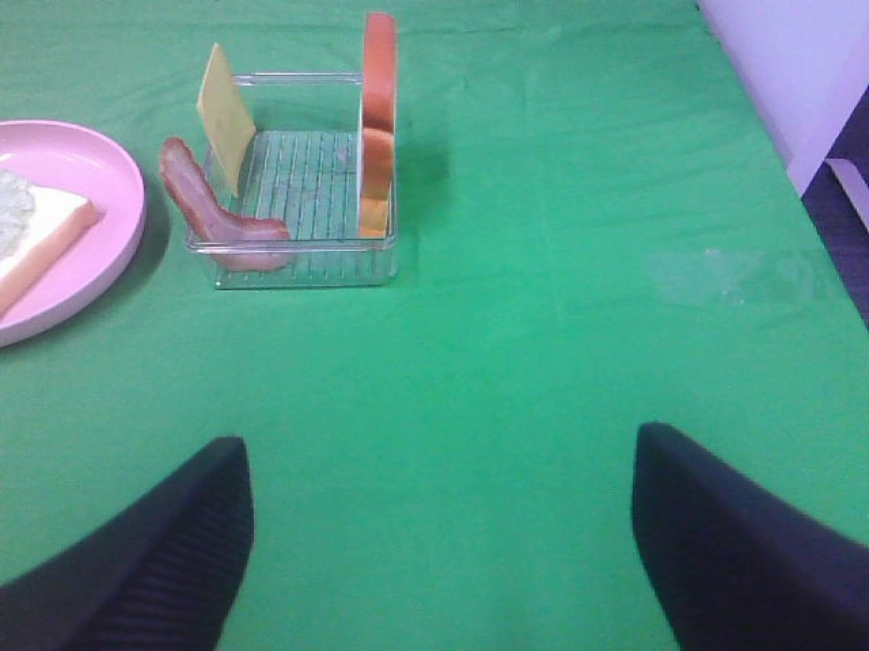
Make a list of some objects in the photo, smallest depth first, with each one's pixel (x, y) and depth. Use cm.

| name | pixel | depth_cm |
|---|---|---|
| bread slice | [376, 139] | 41.0 |
| bread slice | [59, 217] | 45.7 |
| pink plate | [78, 159] | 51.1 |

